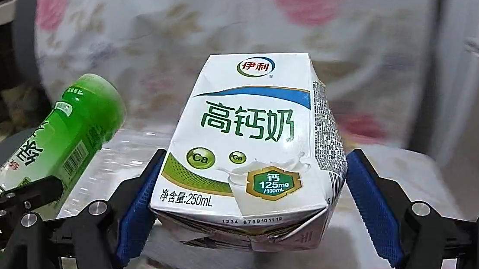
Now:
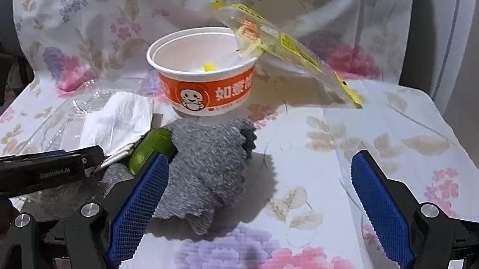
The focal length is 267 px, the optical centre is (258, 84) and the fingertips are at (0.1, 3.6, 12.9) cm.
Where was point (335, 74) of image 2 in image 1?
[349, 137]
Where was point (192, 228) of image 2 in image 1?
out of view
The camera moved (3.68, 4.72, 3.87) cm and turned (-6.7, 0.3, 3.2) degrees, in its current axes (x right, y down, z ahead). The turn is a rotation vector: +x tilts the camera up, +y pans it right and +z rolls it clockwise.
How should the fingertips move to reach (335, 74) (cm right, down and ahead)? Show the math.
In image 1: (349, 137)
Lens distortion: too large to triangulate
Depth by eye ≈ 36.2 cm
Right of the camera ≈ 10.8 cm
Down from the camera ≈ -1.4 cm
Offset = (right, down, depth) − fingertips = (10.8, -1.4, 36.2) − (0.1, 3.6, 12.9) = (10.7, -5.0, 23.3) cm
Would the fingertips close on that exact spot? no
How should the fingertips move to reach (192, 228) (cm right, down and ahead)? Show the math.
In image 1: out of view, so can't triangulate
Depth by eye ≈ 18.3 cm
Right of the camera ≈ -5.1 cm
Down from the camera ≈ 11.3 cm
Offset = (right, down, depth) − fingertips = (-5.1, 11.3, 18.3) − (0.1, 3.6, 12.9) = (-5.2, 7.7, 5.4) cm
Would the fingertips close on that exact spot? no
